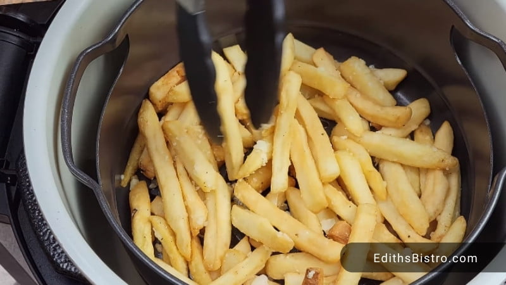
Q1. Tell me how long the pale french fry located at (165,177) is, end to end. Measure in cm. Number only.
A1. 9.0

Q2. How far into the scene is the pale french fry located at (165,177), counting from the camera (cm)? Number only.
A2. 45.8

